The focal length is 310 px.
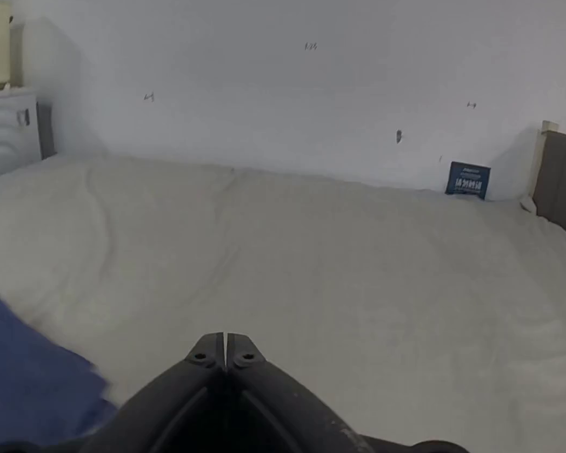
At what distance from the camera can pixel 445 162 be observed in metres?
1.034

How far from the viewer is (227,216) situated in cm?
67.9

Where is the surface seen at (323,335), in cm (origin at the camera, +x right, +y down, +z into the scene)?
(5.5, 13.9, 38.1)

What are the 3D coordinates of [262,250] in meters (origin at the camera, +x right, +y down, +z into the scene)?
(-0.036, 0.043, 0.556)

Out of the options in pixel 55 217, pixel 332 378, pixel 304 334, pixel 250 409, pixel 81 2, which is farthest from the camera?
pixel 81 2

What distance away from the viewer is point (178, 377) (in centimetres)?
7.9

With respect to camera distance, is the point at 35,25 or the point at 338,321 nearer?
the point at 338,321

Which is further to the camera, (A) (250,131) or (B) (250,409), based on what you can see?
(A) (250,131)

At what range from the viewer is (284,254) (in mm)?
548

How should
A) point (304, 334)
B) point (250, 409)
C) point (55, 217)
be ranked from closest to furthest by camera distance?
point (250, 409), point (304, 334), point (55, 217)

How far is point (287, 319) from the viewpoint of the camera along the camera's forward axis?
40.1 centimetres

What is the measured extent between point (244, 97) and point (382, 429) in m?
1.061

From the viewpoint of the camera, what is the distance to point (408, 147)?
1035 millimetres

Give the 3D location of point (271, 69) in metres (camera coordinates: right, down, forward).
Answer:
(-0.026, -0.552, 0.993)

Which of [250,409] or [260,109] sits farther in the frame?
[260,109]

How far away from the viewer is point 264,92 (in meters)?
1.029

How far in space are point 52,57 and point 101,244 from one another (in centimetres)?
129.0

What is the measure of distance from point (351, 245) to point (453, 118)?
739 millimetres

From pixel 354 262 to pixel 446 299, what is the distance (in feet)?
0.573

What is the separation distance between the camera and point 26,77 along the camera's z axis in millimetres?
1108

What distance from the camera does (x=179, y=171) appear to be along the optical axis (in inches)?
37.90

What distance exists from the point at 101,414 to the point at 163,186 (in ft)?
2.258

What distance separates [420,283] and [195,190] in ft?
1.999
